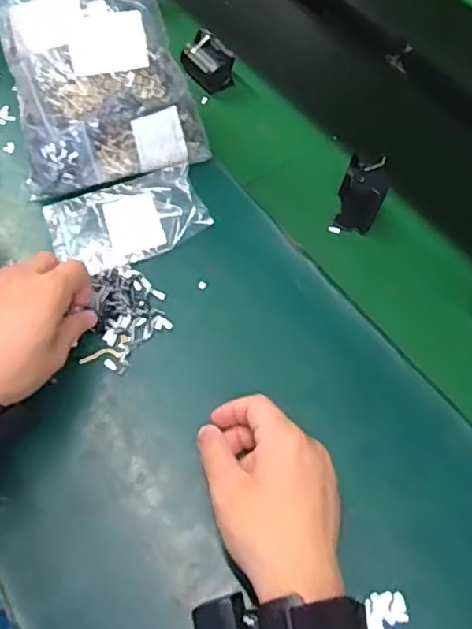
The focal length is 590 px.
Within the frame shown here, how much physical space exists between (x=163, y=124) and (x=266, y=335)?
223 millimetres

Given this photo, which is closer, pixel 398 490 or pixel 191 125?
pixel 398 490

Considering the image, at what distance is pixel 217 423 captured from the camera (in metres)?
0.468

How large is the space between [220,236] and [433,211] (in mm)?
337

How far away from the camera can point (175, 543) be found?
459 mm

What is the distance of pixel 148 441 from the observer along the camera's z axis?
0.488 m

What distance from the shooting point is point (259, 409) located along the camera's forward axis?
0.437 metres

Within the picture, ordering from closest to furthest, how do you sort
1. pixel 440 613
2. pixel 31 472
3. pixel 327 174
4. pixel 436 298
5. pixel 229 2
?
pixel 440 613
pixel 31 472
pixel 436 298
pixel 327 174
pixel 229 2

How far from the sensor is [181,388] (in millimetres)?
503

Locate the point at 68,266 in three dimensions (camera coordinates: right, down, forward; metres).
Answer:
(-0.130, -0.040, 0.465)

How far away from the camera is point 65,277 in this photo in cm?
44.8

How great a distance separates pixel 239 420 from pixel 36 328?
159 millimetres

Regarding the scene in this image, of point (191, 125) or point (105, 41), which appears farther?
point (191, 125)

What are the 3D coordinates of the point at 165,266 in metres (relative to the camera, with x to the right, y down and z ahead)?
(-0.065, -0.047, 0.544)

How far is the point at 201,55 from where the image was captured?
65.0 cm

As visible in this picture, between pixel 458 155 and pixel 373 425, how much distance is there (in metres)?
0.411

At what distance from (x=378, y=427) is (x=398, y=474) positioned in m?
0.034

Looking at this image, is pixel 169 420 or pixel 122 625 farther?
pixel 169 420

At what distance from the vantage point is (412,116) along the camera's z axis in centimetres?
72.9

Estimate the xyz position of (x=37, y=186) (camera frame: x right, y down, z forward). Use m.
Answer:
(-0.197, -0.129, 0.573)

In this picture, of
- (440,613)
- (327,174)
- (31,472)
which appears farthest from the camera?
(327,174)

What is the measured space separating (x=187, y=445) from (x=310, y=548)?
13.2 cm

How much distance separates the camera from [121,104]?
51.6 cm
